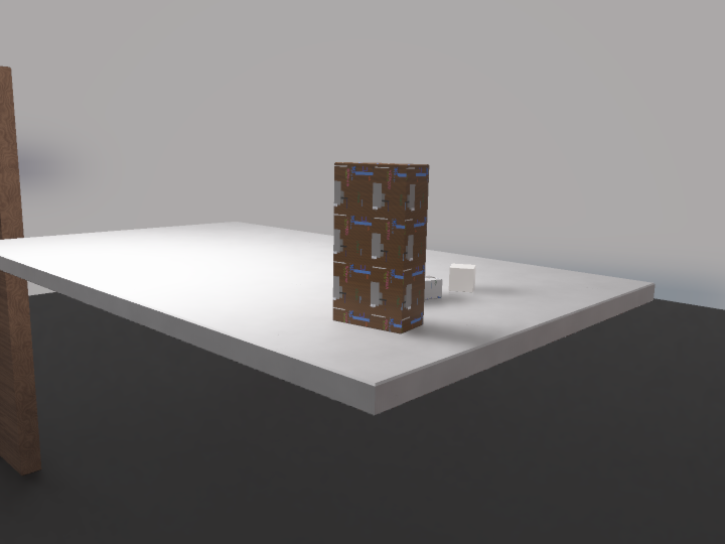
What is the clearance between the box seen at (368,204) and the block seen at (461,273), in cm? 18.8 cm
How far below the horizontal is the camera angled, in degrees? 11°
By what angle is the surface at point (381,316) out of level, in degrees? 90°
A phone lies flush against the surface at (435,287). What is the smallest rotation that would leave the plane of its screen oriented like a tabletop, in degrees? 90°
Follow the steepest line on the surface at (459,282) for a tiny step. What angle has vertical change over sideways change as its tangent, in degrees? 90°
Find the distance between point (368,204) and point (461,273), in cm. 26.9 cm
